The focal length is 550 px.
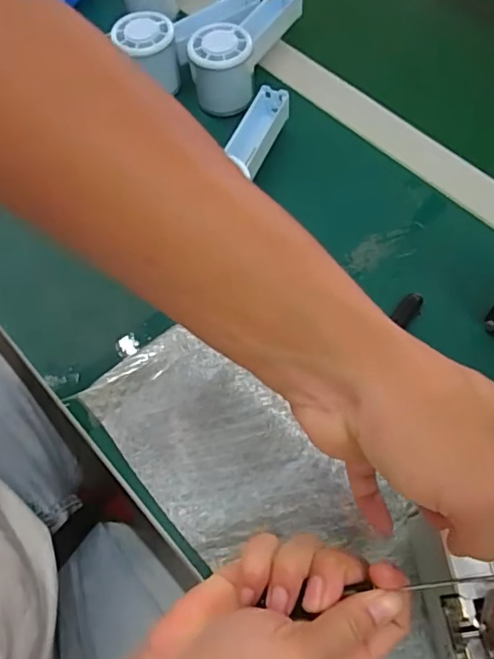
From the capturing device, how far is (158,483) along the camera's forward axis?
1.204ft

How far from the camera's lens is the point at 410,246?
453 millimetres

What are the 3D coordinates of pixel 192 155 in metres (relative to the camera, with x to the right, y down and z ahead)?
(-0.019, -0.060, 0.196)

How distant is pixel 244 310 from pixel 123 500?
18.51 inches

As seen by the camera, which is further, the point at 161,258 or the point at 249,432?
the point at 249,432

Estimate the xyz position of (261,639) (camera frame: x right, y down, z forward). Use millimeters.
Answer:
(6, 135, 237)

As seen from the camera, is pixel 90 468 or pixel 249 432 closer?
pixel 249 432

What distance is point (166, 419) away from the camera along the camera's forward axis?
1.263 feet

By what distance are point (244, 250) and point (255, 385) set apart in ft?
0.696

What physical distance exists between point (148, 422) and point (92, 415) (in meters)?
0.043

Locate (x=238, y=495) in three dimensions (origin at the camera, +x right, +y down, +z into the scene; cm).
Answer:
(-0.5, 11.1, 36.3)

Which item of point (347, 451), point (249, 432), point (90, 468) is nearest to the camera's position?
point (347, 451)

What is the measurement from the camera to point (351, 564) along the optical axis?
0.269 m

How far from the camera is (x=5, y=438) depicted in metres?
0.529

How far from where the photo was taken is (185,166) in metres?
0.195

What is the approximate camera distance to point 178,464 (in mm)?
374

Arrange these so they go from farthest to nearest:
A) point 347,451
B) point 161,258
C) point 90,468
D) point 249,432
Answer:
point 90,468 > point 249,432 > point 347,451 > point 161,258

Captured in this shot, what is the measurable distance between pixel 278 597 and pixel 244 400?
0.152 meters

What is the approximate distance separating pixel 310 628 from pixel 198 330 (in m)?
0.145

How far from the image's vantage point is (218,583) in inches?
11.19

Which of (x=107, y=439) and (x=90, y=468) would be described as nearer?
(x=107, y=439)

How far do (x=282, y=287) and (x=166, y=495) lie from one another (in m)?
0.221

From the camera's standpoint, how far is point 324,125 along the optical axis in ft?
1.703
